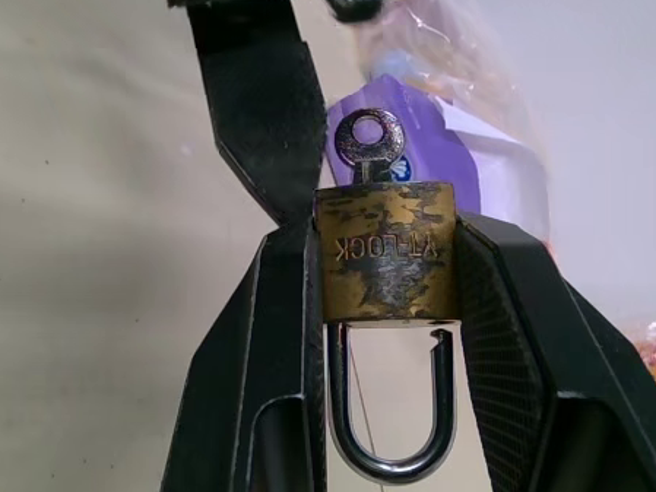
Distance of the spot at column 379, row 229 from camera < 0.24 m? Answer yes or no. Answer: yes
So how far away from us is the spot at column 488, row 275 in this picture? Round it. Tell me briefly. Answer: Close to 0.08 m.
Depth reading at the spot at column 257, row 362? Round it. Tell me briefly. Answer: 0.07 m or so.
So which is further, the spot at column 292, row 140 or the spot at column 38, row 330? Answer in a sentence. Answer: The spot at column 38, row 330 lies farther out.
